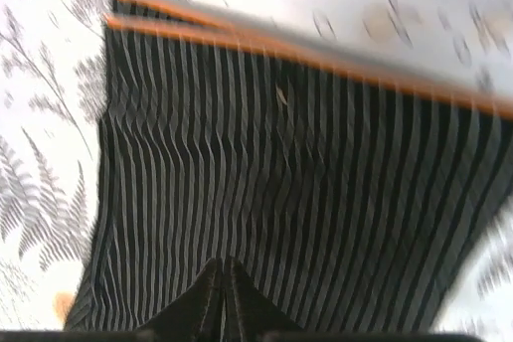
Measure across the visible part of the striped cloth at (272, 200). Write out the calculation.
True span ≈ 17.5 cm
Edge pixels: (99, 177), (483, 229)
Span in the image = √((483 - 99)² + (229 - 177)²) = 388 px
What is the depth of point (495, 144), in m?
0.123
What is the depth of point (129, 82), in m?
0.177
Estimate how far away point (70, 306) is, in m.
0.270
